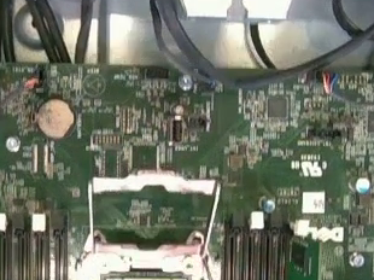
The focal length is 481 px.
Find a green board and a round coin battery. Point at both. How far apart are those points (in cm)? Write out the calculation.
Green board: pixel (297, 125), depth ≈ 26.8 cm
Round coin battery: pixel (53, 116), depth ≈ 25.7 cm
Gap across the image ≈ 13.5 cm
Depth gap = 26.8 - 25.7 = 1.1 cm
Distance = √(gap across the image² + depth gap²) = √(13.5² + 1.1²) = 13.5 cm
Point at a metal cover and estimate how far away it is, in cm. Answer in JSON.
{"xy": [152, 179], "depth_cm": 26.6}
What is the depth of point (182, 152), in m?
0.267
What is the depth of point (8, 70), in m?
0.262
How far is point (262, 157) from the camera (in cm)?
26.8
